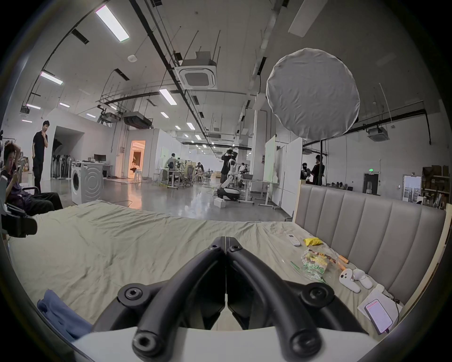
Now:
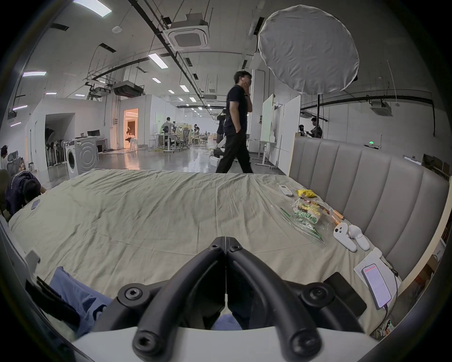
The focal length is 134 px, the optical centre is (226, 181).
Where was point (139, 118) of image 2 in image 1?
[145, 150]
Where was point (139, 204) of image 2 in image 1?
[152, 255]
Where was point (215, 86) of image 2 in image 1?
[219, 124]
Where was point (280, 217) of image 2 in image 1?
[291, 270]
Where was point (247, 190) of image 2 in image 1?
[257, 242]
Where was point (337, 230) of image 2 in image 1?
[342, 276]
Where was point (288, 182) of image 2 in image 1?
[295, 230]
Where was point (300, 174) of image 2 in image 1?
[306, 220]
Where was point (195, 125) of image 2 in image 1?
[199, 163]
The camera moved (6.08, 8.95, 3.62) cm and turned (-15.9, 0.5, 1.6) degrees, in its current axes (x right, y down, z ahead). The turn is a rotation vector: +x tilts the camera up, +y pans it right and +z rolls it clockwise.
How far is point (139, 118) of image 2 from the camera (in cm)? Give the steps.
In image 1: (145, 150)
Lens distortion: too large to triangulate
Depth ~ 568.2 cm
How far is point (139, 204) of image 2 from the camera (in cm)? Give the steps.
In image 1: (152, 255)
Lens distortion: too large to triangulate
Depth ~ 49.8 cm
